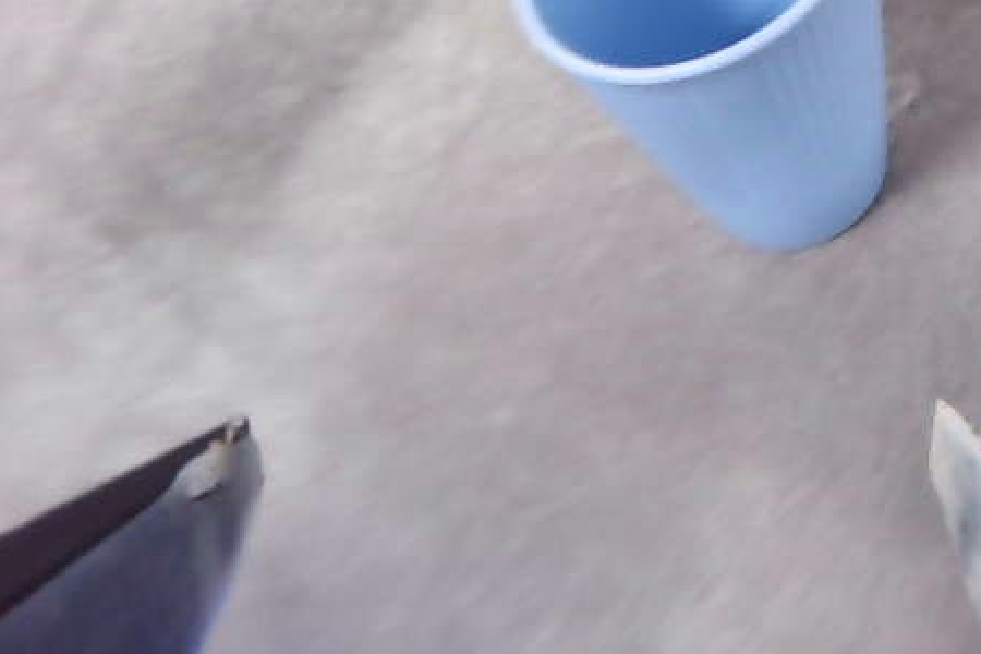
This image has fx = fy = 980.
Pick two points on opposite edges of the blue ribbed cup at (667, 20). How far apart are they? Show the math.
Real size ≈ 7.9 cm
Edge pixels: (526, 28), (878, 9)
Size in the image = √((878 − 526)² + (28 − 9)²) = 353 px
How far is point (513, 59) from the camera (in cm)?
37.6
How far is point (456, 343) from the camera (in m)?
0.327
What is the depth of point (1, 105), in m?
0.507
